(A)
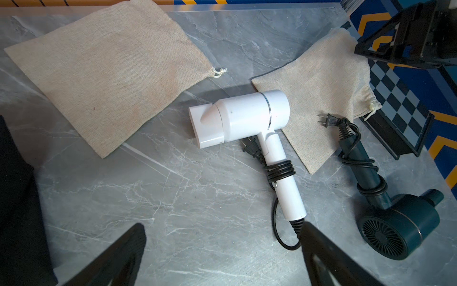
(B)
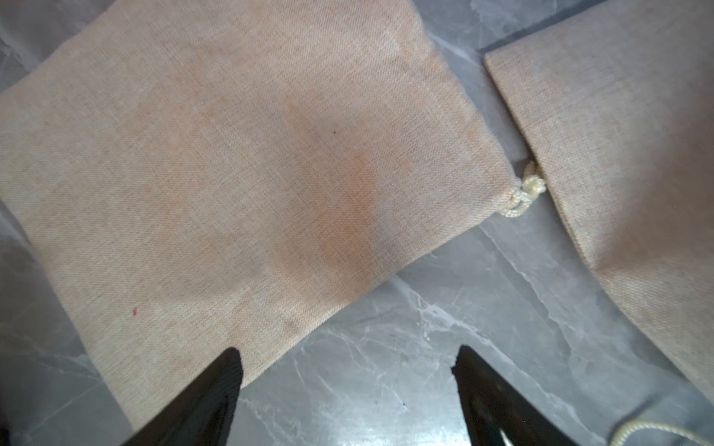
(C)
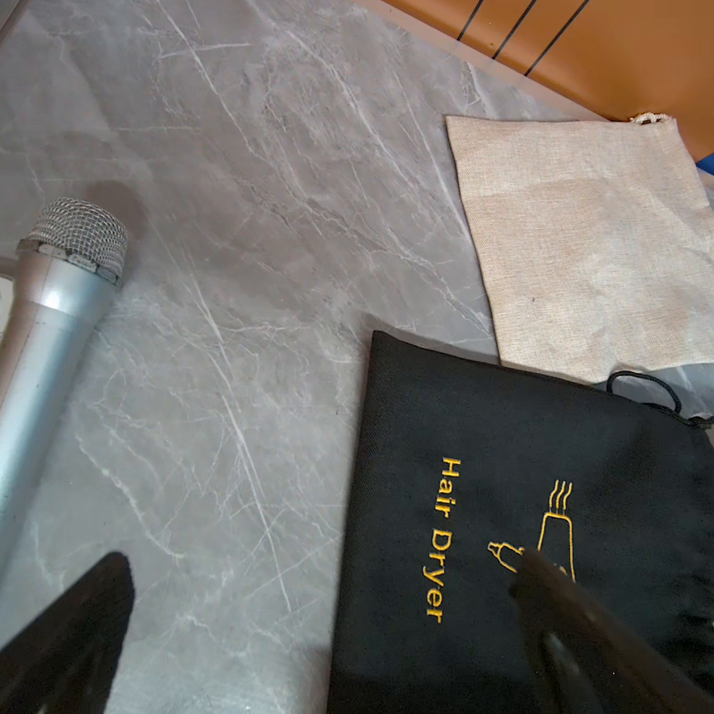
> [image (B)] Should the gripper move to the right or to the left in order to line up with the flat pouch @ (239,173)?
Left.
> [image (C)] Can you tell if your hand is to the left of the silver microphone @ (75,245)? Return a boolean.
False
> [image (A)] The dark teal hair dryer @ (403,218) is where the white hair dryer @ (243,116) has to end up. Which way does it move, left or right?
Right.
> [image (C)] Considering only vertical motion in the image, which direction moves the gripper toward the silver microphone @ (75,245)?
Up.
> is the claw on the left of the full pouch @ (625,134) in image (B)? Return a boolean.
True
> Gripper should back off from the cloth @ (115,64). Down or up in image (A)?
Down.
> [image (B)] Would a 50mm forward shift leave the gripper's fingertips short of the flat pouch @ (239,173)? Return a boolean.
True
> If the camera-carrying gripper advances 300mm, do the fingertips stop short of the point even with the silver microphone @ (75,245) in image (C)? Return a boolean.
False
